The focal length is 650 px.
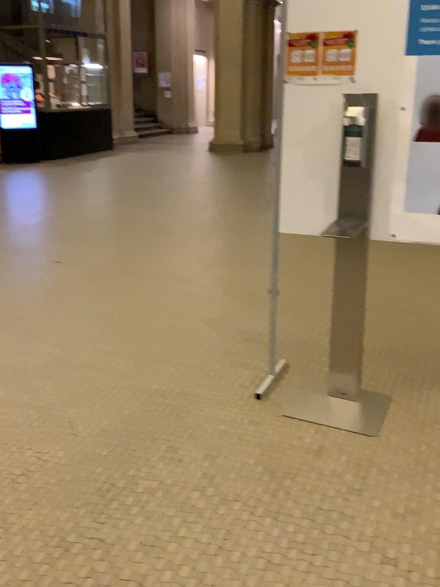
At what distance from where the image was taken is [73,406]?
2917mm

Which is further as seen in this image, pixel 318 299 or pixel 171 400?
pixel 318 299

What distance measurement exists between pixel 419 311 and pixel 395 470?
74.5 inches

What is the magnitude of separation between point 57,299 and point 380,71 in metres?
2.59

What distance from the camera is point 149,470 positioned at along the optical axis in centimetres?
245

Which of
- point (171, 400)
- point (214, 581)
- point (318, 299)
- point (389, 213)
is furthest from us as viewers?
point (318, 299)

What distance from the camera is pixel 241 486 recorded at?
2.37m

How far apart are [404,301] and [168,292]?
1.57m

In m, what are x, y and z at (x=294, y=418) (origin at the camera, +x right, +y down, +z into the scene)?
(0.32, 0.54, 2.85)

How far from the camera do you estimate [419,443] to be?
8.73 feet

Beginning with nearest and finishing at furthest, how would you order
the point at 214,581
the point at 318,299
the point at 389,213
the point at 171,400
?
the point at 214,581
the point at 389,213
the point at 171,400
the point at 318,299

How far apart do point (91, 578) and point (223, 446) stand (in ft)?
2.75

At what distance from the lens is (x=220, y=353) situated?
3.51 metres

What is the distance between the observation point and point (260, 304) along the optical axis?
4227 mm

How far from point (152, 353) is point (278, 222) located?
3.48ft

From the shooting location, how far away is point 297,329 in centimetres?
384

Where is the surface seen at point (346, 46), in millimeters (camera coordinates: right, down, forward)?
(517, -1008, 2646)

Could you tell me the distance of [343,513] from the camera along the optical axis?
2.22m

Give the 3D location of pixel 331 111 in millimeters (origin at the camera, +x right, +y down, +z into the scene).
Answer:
(469, -769, 2746)

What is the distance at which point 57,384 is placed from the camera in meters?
3.12

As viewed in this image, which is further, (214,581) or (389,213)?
(389,213)

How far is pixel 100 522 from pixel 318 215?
1.54 metres

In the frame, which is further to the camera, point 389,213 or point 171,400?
point 171,400
